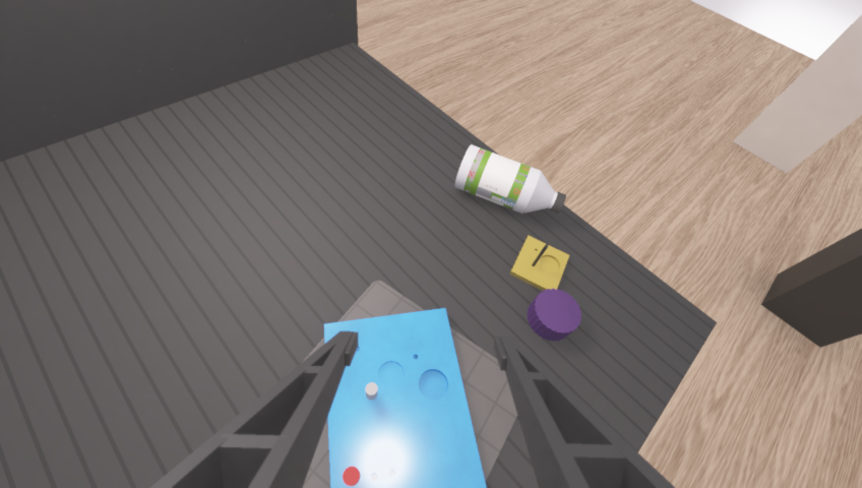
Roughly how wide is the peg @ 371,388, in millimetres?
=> 12 mm
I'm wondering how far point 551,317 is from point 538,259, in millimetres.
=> 85 mm
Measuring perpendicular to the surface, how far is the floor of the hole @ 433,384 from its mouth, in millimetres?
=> 8 mm
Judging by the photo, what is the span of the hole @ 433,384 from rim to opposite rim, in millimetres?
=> 33 mm
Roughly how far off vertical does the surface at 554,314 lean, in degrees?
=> 90°
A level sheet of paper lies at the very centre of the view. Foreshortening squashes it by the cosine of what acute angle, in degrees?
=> 34°
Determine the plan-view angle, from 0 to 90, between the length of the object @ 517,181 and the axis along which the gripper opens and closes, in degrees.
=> 21°
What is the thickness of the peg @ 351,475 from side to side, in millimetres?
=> 16 mm
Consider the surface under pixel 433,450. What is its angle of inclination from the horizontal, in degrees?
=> 0°
